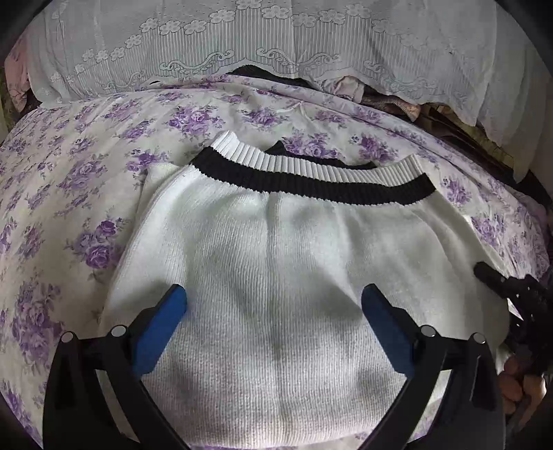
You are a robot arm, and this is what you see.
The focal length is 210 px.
estimated depth of point x=222, y=342: 10.1cm
point x=268, y=243 distance from viewpoint: 14.4cm
farther of point x=184, y=106 and point x=156, y=377: point x=184, y=106
point x=184, y=106 distance from point x=156, y=377: 31.7cm
further back: point x=107, y=157 or point x=418, y=85: point x=418, y=85
depth to point x=130, y=205: 15.4cm
point-to-point distance point x=418, y=85–point x=107, y=157: 55.8cm
